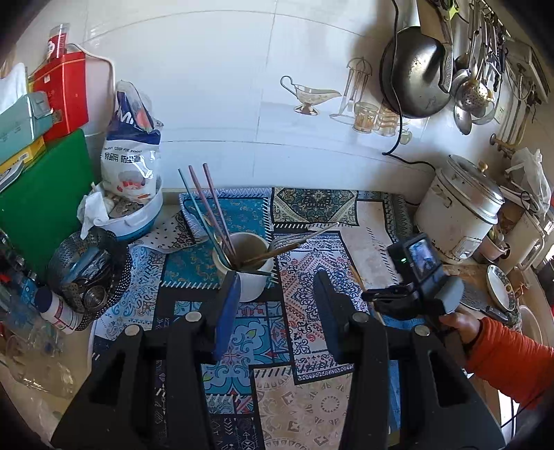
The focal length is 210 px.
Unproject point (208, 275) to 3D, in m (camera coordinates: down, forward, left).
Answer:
(0.102, 0.388, 0.133)

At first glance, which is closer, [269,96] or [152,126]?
[152,126]

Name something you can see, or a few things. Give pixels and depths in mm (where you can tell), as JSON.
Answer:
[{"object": "patterned mat", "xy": [305, 312], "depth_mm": 362}, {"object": "wall tiles", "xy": [215, 97], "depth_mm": 370}, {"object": "wok", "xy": [414, 83], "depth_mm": 304}, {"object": "fork", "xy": [294, 239]}, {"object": "white cup", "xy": [244, 268]}]

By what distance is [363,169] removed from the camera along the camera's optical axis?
0.534 meters

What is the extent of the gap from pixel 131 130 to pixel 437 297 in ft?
1.679

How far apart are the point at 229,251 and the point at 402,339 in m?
0.298

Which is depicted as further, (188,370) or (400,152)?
(400,152)

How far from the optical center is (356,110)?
42.0 cm

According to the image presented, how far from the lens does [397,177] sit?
561mm

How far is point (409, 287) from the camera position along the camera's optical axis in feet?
0.676

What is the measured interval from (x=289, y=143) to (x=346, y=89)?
0.185m

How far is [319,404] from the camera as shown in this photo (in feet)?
0.773

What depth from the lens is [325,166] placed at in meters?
0.520

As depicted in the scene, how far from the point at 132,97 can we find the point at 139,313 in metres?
0.381

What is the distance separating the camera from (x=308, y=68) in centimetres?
34.8

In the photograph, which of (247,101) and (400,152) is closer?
(247,101)

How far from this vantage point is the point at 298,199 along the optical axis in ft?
1.826

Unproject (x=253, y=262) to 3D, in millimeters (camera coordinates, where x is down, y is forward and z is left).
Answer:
(59, 315, 35)
